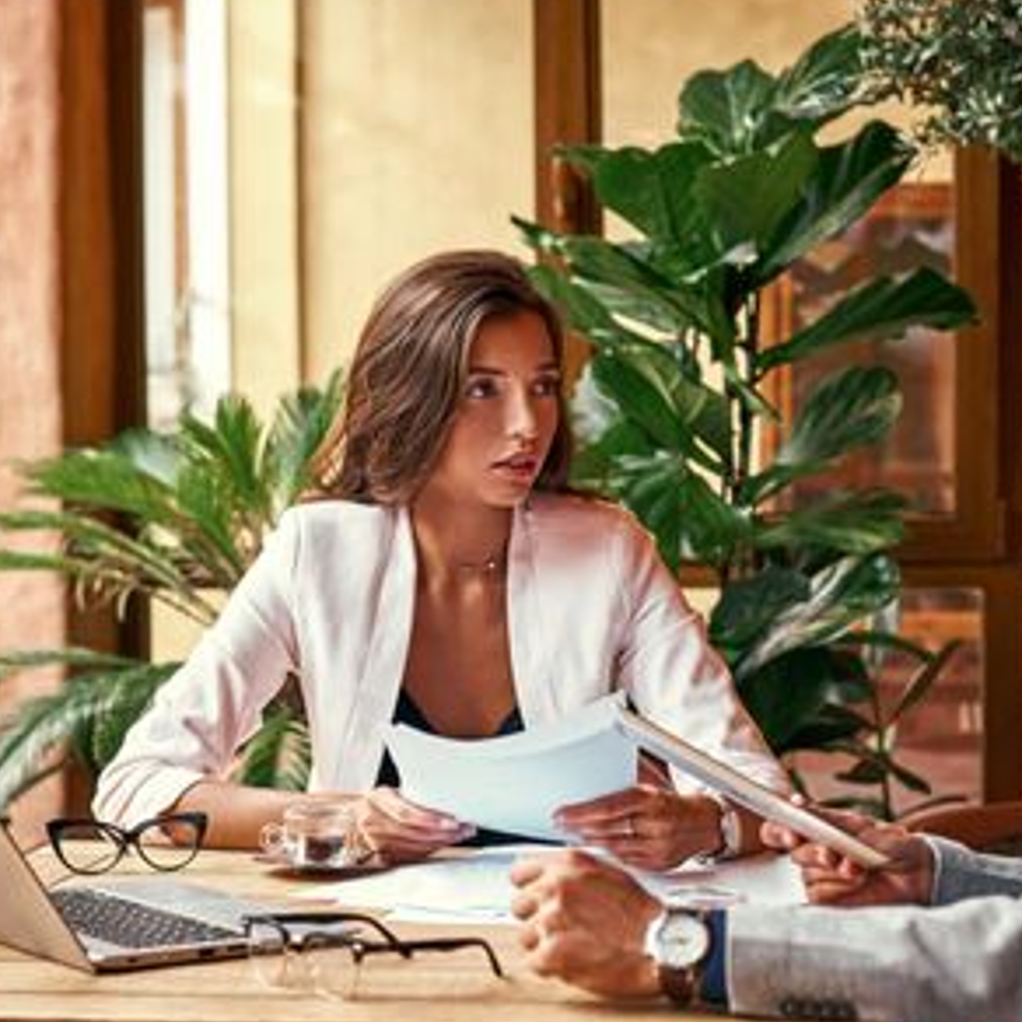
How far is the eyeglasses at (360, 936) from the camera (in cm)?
235.9
